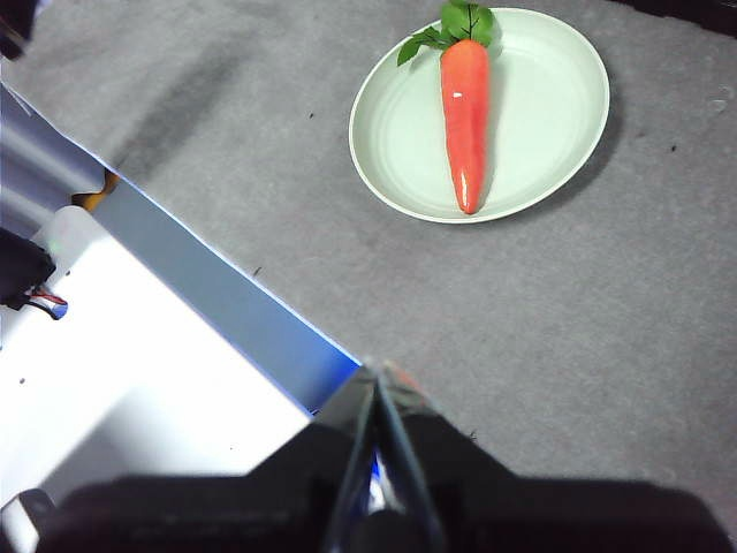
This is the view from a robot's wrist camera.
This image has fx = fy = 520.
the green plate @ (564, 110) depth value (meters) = 0.40
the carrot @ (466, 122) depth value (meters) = 0.39
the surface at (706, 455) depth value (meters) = 0.30
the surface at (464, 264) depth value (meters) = 0.38
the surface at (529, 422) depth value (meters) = 0.33
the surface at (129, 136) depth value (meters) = 0.54
